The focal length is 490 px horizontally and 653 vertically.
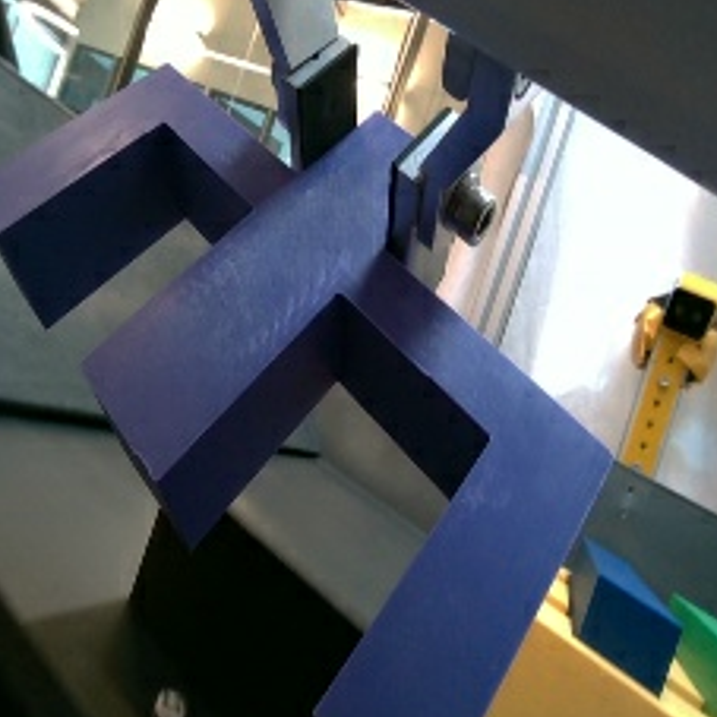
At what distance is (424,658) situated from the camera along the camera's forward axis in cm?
11.1

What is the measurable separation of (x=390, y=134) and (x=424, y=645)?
0.144 meters

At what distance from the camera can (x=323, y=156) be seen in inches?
7.37

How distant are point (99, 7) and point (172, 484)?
13.232 ft

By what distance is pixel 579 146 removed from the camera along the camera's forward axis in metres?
0.654

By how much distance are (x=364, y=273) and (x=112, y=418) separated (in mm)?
84

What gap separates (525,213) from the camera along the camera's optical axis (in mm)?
652

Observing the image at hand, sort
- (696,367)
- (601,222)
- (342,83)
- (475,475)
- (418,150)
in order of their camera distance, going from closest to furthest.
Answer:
(475,475) < (418,150) < (342,83) < (696,367) < (601,222)

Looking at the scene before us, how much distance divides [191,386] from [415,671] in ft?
0.266

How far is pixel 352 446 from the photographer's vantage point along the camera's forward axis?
1.994 feet

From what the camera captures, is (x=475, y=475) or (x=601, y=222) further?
(x=601, y=222)

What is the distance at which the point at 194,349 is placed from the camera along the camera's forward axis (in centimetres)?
14.4

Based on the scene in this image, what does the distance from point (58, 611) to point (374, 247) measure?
0.146m

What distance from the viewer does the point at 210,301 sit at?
0.152 metres

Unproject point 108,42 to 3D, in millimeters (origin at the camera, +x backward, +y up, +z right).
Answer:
(-3214, 1607, -1689)

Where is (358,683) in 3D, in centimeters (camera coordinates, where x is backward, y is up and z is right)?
(-10.8, -5.3, 0.0)

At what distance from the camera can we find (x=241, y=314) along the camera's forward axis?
5.97 inches

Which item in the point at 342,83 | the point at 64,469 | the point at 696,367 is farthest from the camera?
the point at 696,367

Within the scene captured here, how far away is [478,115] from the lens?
0.149 metres

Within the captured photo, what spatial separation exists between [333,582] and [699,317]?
1.511ft

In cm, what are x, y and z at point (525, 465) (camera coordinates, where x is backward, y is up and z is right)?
(-13.6, -2.2, 4.5)

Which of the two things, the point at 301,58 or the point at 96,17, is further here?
the point at 96,17

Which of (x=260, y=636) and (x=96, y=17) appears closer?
(x=260, y=636)
